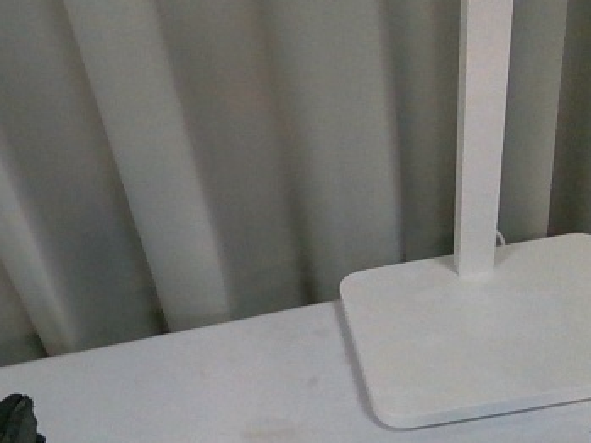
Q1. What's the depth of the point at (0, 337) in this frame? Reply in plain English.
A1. Around 65.6 cm.

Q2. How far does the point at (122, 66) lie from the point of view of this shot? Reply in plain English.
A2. Its depth is about 52.4 cm.

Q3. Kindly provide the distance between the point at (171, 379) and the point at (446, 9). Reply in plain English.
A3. I get 37.0 cm.

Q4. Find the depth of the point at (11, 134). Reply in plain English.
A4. Estimated at 53.7 cm.

